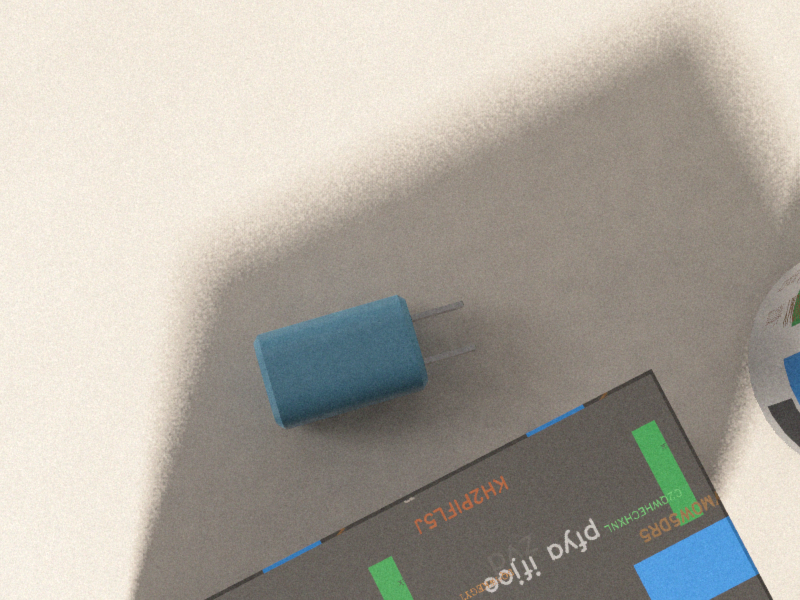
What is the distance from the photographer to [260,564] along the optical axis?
2.078ft

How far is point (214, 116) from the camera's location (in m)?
0.647

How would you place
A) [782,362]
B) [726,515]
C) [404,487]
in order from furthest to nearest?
[404,487], [782,362], [726,515]

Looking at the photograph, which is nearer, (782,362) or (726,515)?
(726,515)

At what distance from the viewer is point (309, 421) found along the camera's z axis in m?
0.622

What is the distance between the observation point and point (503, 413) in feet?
2.093

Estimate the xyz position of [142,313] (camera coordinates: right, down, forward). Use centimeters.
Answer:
(-7.4, 0.4, 64.1)

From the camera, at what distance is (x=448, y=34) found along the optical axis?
649mm

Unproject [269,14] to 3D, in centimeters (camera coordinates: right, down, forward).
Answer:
(-3.8, -8.3, 65.0)

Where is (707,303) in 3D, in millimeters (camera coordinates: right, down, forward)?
(88, 1, 641)

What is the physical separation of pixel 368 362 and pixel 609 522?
0.646ft

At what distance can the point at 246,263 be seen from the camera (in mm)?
642

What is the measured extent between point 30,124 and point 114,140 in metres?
0.025

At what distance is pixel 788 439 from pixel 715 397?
0.026m

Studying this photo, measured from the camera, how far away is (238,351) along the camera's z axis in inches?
25.18

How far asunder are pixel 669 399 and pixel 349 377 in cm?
9.5

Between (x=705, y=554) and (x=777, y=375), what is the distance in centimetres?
17.7

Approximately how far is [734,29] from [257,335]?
16.6 centimetres

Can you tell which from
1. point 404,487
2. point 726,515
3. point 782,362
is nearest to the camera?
point 726,515

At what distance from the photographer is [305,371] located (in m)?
0.611

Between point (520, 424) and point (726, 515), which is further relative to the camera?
point (520, 424)

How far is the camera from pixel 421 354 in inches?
24.16
